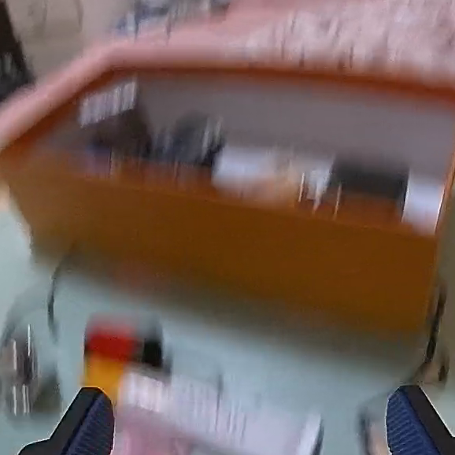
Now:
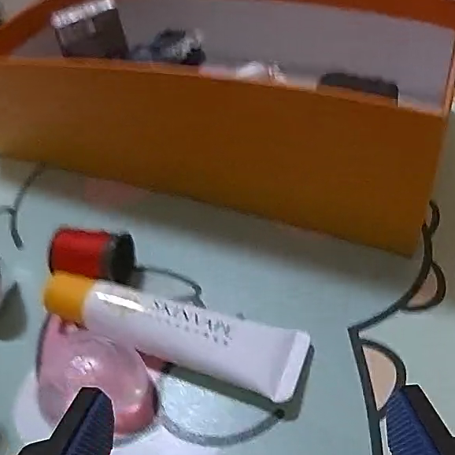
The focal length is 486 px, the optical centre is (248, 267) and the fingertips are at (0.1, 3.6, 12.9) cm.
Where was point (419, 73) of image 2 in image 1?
[426, 156]
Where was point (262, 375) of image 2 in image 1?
[277, 454]
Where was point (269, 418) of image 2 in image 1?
out of view
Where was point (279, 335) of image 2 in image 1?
[293, 419]
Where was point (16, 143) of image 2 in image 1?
[49, 225]
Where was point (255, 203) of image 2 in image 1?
[272, 294]
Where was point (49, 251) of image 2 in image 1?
[85, 338]
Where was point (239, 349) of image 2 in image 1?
[257, 433]
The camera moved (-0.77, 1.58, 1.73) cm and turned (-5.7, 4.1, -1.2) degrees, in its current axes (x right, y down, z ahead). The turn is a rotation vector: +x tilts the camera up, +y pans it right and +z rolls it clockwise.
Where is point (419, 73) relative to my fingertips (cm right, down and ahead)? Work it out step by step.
Match in image 1: (426, 156)
Lens distortion: too large to triangulate
Depth by eye: about 24.2 cm
Right of the camera: about 9.5 cm
Down from the camera: about -10.7 cm
Offset = (right, down, depth) - fingertips = (9.5, -10.7, 24.2) - (0.1, 3.6, 12.9) = (9.4, -14.3, 11.3) cm
Would the fingertips close on that exact spot? no
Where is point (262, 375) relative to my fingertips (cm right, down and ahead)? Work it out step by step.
Match in image 1: (277, 454)
Lens distortion: too large to triangulate
Depth by eye: about 14.8 cm
Right of the camera = (x - centre x) * depth / focal length = (262 - 248) * 14.8 / 486 = 0.4 cm
Down from the camera = (y - centre y) * depth / focal length = (375 - 267) * 14.8 / 486 = 3.3 cm
Offset = (right, down, depth) - fingertips = (0.4, 3.3, 14.8) - (0.1, 3.6, 12.9) = (0.3, -0.3, 1.9) cm
Would the fingertips close on that exact spot? no
